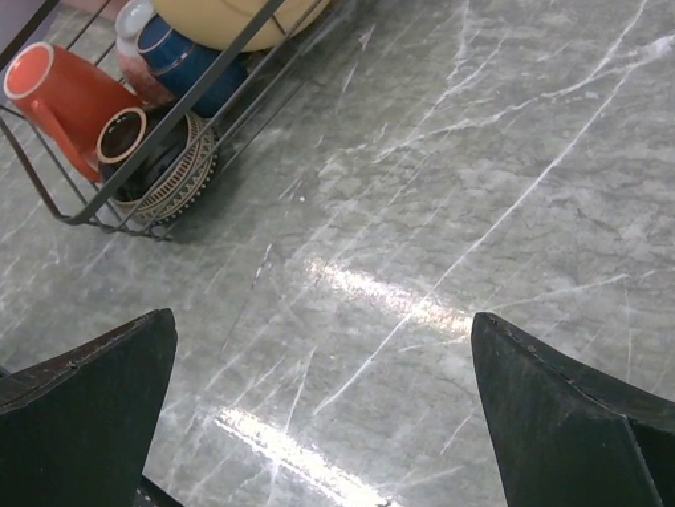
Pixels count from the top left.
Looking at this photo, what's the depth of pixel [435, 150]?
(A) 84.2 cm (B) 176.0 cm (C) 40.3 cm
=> (C)
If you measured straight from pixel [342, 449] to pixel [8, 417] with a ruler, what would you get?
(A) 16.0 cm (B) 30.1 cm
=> (B)
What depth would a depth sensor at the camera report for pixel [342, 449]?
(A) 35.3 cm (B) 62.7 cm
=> (A)
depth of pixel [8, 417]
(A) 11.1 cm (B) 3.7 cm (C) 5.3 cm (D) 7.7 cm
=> (D)
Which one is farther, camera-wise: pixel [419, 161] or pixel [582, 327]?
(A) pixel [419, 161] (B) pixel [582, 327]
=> (A)
